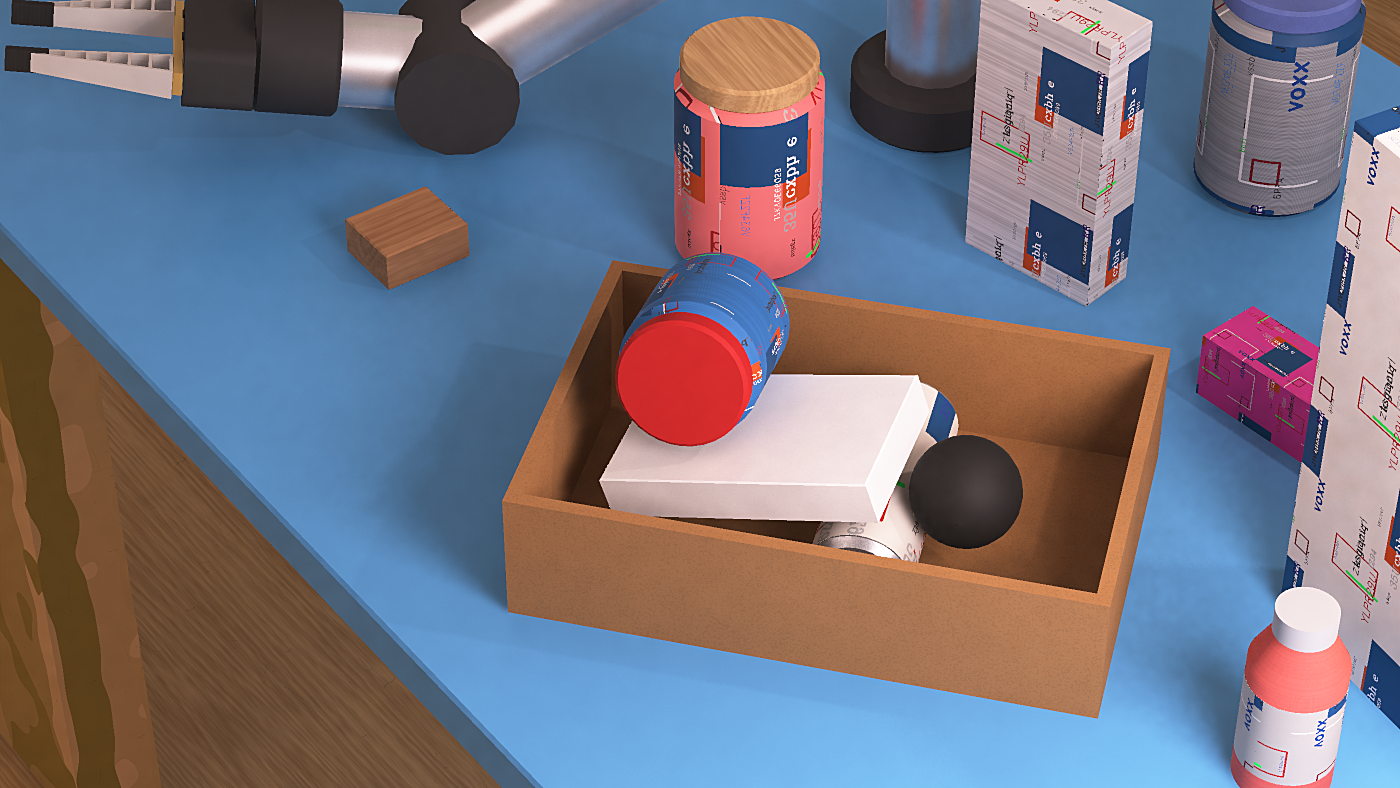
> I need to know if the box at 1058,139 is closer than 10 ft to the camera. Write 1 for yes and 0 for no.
1
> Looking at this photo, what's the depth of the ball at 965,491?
Around 5.2 ft.
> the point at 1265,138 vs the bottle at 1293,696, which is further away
My answer is the point at 1265,138.
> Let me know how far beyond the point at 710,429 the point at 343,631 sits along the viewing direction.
Close to 4.2 ft.
